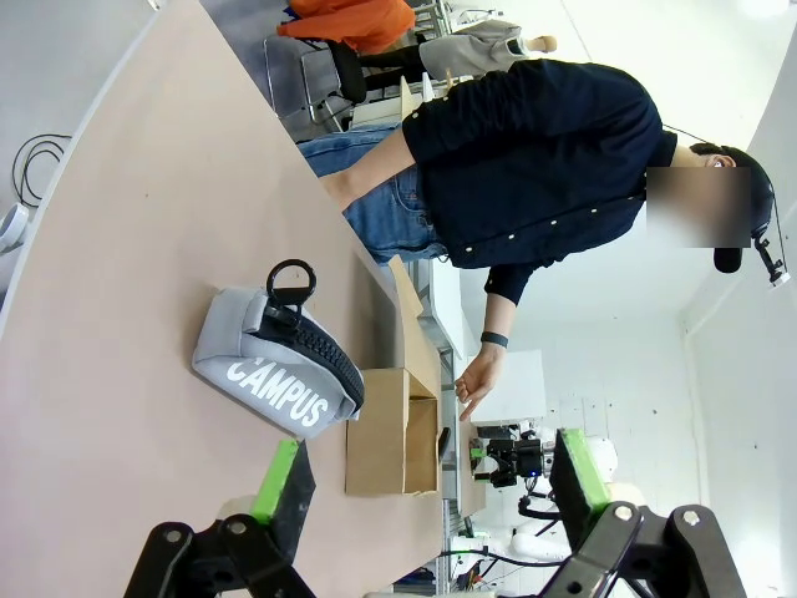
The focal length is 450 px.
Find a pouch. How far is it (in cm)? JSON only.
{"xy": [275, 375], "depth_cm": 40.3}
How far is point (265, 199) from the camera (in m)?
0.480
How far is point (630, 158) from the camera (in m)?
0.711
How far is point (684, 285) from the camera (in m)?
2.862
